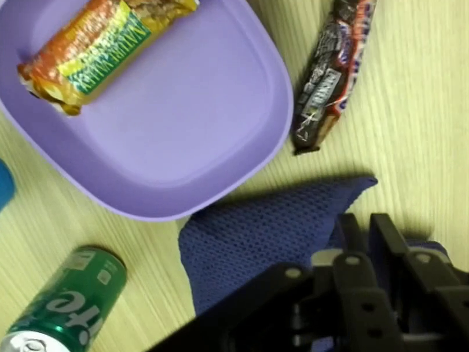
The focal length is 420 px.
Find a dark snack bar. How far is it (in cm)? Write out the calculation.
Location: (332, 73)
Edges: (307, 63), (356, 80)
Span in pixels = sqrt((356 - 307)^2 + (80 - 63)^2) = 52 px
Actual span ≈ 3.6 cm
Depth = focal length * actual span / span in pixels = 420 * 3.6 / 52 = 29.1 cm
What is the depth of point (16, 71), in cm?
29.6
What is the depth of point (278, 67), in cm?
28.2
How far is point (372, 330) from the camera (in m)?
0.092
